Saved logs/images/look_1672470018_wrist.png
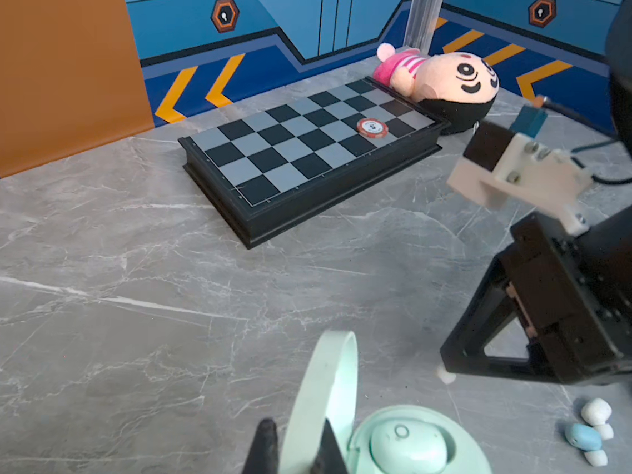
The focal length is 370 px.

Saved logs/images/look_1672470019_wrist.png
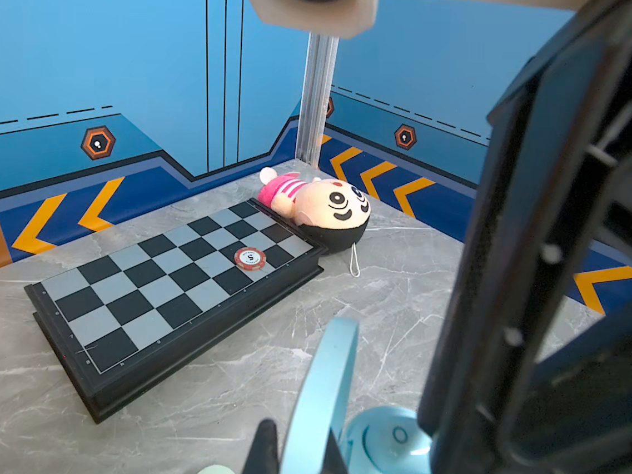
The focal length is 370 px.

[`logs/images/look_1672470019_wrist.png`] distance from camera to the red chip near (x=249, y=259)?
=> Approx. 46.7 cm.
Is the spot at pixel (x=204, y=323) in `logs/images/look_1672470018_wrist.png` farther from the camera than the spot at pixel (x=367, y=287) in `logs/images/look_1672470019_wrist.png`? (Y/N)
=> N.
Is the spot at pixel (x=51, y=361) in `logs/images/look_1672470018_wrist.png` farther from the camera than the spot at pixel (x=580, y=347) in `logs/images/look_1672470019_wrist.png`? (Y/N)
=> Y.
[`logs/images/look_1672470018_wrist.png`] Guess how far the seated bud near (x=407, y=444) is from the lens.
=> Approx. 11.2 cm.
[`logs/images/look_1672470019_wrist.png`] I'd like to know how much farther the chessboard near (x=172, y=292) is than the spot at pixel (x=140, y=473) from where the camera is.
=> Approx. 10.7 cm.
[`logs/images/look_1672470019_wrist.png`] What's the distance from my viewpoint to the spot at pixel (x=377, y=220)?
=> Approx. 66.8 cm.
